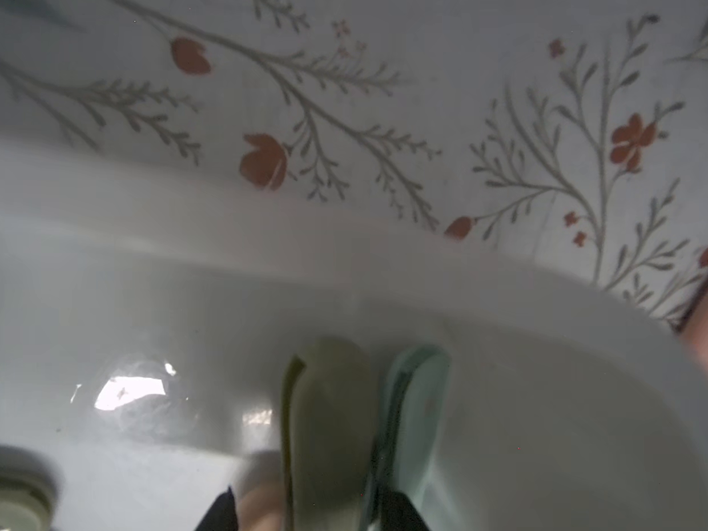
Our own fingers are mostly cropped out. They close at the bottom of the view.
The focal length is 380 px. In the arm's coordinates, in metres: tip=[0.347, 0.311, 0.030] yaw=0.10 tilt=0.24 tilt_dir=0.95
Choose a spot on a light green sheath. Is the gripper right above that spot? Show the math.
Light green sheath: at (320, 515)
Going straight down, the gripper lands at: (318, 515)
Error right in the picture ≈ 0.000 m
Error up in the picture ≈ 0.001 m
Picture right, in the arm's axes = (cos(yaw), sin(yaw)) = (cos(0.10), sin(0.10)) = (0.995, 0.100)
Picture up, in the arm's axes = (-sin(yaw), cos(yaw)) = (-0.100, 0.995)
Move = error right · picture right + error up · picture up = 0.000 · (0.995, 0.100) + 0.001 · (-0.100, 0.995) = (0.000, 0.001) m
Target = tip + move = (0.347, 0.311) + (0.000, 0.001) = (0.347, 0.312) m
Distance to move = √(0.000² + 0.001²) = 0.001 m
Lined up (within 0.02 m)? 0.001 < 0.02, so yes
